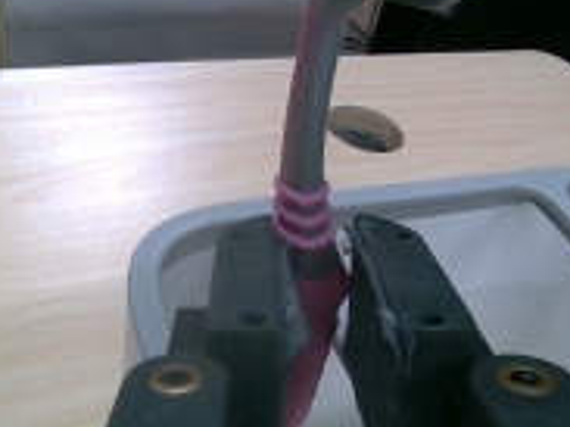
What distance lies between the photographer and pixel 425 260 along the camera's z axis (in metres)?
0.09

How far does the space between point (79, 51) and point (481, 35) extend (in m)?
0.92

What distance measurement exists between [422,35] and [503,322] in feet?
4.61

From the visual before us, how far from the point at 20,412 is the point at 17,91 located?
0.648ft

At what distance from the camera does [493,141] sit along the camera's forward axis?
1.417ft

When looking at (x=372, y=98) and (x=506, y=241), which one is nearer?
(x=506, y=241)

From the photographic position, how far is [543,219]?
18.0 centimetres

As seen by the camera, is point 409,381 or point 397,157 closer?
point 409,381

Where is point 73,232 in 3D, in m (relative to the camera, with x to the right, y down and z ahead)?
(-0.091, 0.008, 0.284)

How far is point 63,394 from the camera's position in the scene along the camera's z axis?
225 mm

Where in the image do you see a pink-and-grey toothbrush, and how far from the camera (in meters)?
(306, 151), 0.092 meters

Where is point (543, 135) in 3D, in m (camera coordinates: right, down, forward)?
(0.169, -0.051, 0.455)

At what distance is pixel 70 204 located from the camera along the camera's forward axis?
29.8 cm

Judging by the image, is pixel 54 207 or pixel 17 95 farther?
pixel 17 95

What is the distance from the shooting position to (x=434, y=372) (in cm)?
7.7

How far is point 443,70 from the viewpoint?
50.0 cm

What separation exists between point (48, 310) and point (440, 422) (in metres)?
0.20

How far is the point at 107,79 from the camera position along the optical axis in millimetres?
385
